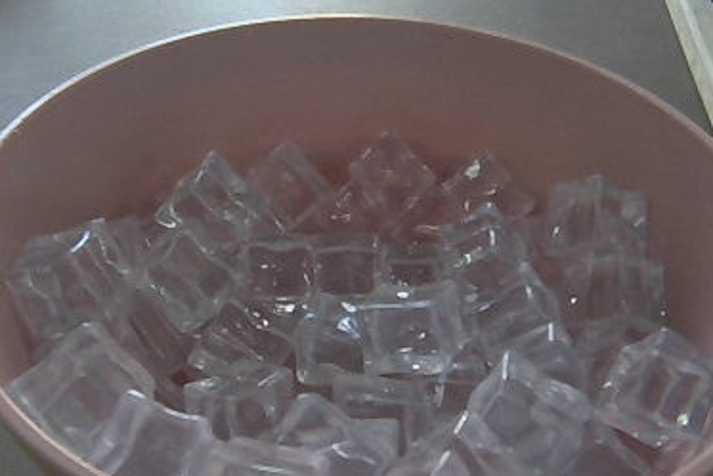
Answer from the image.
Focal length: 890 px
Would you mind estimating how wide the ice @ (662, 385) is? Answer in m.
0.026 m
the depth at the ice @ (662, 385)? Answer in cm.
22.3 cm
